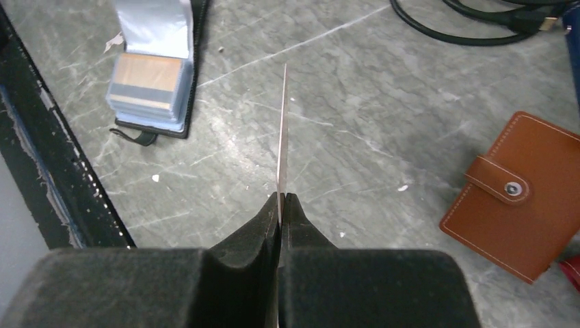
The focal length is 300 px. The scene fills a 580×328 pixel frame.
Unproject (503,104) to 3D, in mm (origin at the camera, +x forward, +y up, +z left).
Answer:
(230, 46, -162)

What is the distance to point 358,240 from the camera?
26.5 cm

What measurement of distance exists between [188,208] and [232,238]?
25.6cm

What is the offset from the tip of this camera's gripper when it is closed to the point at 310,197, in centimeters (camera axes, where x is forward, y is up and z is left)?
(13.0, -1.4, -2.0)

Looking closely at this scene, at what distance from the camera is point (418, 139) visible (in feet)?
0.818

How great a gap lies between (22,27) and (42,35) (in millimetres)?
43

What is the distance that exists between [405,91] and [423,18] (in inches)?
2.46

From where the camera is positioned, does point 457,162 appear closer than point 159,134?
Yes

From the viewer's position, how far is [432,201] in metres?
0.246

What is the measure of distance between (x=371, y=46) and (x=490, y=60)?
0.308 ft

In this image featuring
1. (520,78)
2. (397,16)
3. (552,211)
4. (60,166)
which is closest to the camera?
(552,211)

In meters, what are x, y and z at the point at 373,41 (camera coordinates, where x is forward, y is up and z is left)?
(0.261, 0.107, -0.069)

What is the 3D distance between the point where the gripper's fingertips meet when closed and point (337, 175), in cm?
13.0

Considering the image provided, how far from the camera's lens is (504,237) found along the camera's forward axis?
0.211m

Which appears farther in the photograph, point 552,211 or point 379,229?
point 379,229

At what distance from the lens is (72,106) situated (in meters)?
0.381

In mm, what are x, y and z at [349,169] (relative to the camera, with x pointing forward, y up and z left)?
(267, -6, -49)

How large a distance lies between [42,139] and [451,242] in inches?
19.87

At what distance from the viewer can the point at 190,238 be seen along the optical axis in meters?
0.322

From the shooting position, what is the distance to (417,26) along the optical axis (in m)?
0.247

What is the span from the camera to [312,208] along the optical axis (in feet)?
0.914

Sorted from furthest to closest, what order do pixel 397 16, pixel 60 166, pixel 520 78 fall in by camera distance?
pixel 60 166, pixel 397 16, pixel 520 78

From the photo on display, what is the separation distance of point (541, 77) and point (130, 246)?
1.425 feet

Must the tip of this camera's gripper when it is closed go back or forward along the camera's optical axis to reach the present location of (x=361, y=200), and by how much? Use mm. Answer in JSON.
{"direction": "forward", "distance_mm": 115}

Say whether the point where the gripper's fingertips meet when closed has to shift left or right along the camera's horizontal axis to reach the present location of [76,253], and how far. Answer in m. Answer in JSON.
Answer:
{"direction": "left", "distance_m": 0.019}

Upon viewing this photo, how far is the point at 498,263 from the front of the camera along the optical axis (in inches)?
8.32

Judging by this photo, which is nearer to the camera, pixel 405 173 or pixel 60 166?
pixel 405 173
